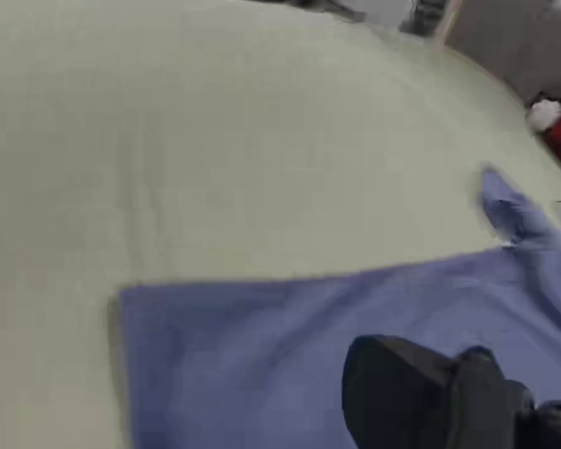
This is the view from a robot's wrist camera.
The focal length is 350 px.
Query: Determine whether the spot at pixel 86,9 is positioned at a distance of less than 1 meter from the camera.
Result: Yes
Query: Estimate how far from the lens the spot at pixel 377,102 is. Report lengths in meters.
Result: 0.521 meters.
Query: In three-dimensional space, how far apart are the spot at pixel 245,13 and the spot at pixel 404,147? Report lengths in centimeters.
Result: Best guess: 48.0 centimeters.
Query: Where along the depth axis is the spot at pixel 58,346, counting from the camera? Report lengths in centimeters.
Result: The camera is 17.1 centimeters from the spot at pixel 58,346.
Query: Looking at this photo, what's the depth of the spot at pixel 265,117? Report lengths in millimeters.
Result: The depth is 396 millimeters.
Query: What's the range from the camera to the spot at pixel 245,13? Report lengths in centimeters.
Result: Depth: 67.8 centimeters.
